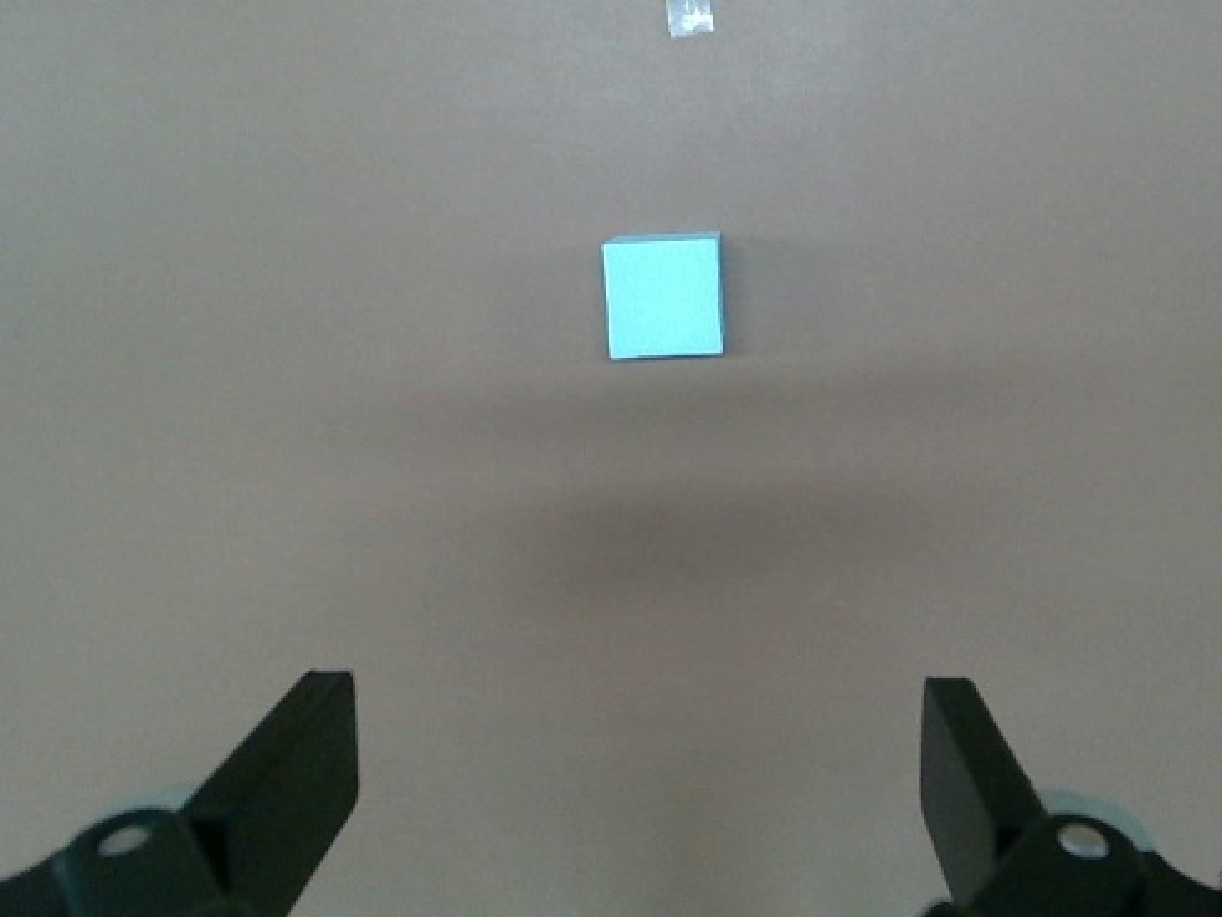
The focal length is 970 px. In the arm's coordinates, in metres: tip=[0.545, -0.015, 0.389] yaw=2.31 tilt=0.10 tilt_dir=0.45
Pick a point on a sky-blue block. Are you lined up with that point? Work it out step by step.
Sky-blue block: at (659, 277)
Spot straight below the gripper: (702, 332)
Gap right in the picture ≈ -0.021 m
Gap up in the picture ≈ 0.029 m
Picture right, in the arm's axes = (cos(yaw), sin(yaw)) = (cos(2.31), sin(2.31)) = (-0.674, 0.739)
Picture up, in the arm's axes = (-sin(yaw), cos(yaw)) = (-0.739, -0.674)
Move = gap right × picture right + gap up × picture up = -0.021 × (-0.674, 0.739) + 0.029 × (-0.739, -0.674) = (-0.007, -0.035) m
Goal = tip + move = (0.545, -0.015) + (-0.007, -0.035) = (0.538, -0.050) m
Distance to move = √((-0.007)² + (-0.035)²) = 0.036 m
Lined up (within 0.02 m)? 0.036 ≥ 0.02, so no
